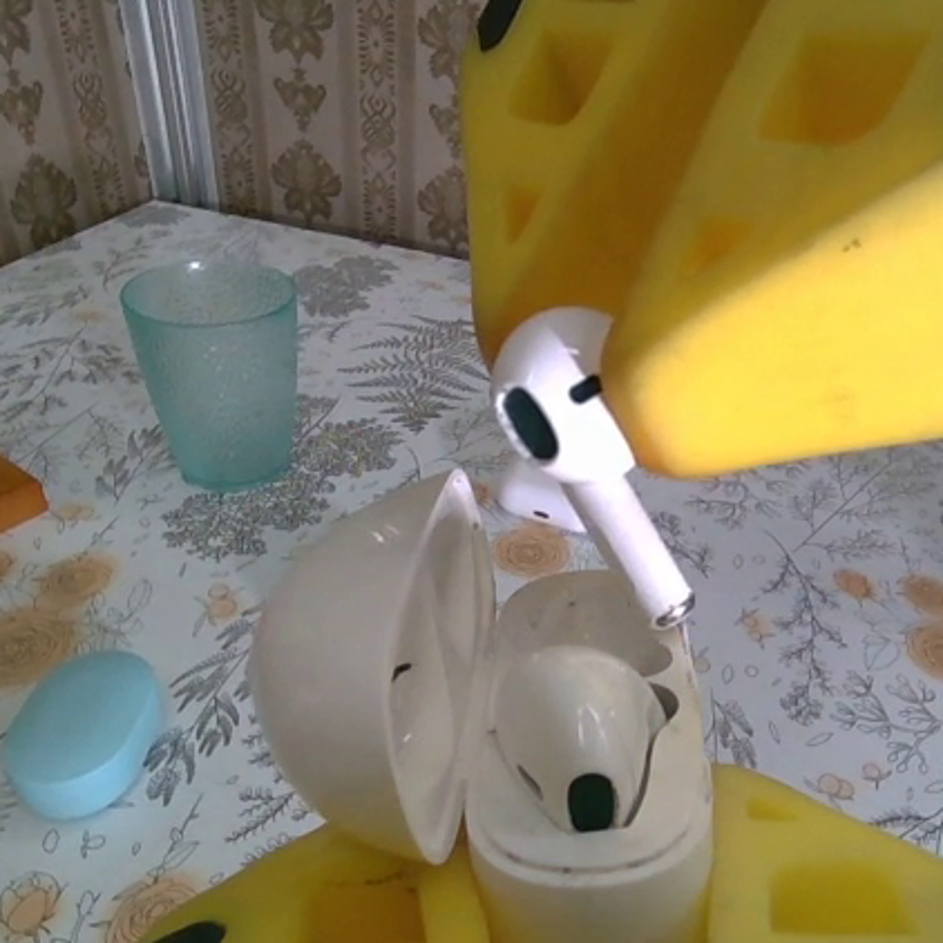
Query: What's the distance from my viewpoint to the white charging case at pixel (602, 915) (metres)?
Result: 0.063 m.
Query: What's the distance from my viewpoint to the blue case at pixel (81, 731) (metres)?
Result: 0.288 m.
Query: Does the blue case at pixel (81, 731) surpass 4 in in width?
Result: No.
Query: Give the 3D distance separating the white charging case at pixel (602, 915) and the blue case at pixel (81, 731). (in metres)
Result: 0.286 m.
